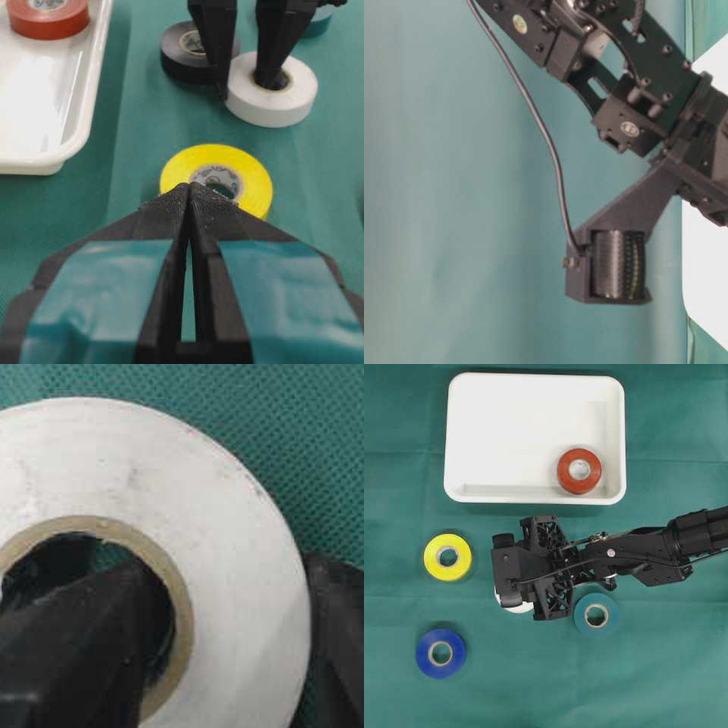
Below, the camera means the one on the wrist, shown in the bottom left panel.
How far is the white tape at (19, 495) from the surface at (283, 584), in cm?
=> 5 cm
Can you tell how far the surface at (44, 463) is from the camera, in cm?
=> 16 cm
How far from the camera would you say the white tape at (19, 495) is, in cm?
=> 16 cm
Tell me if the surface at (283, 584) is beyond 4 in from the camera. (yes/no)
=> Yes
